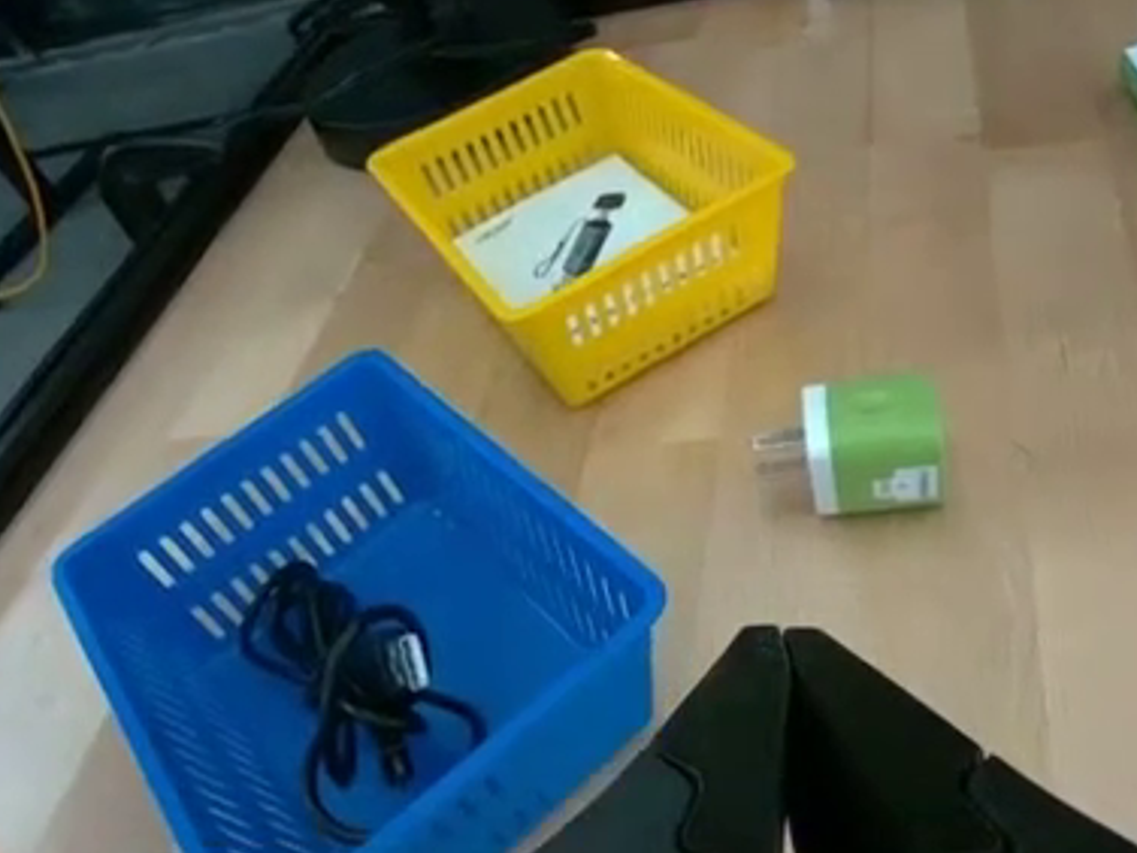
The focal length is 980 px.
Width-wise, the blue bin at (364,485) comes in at 4 in.
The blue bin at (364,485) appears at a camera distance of 13 in.
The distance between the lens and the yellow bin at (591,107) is 17 in.
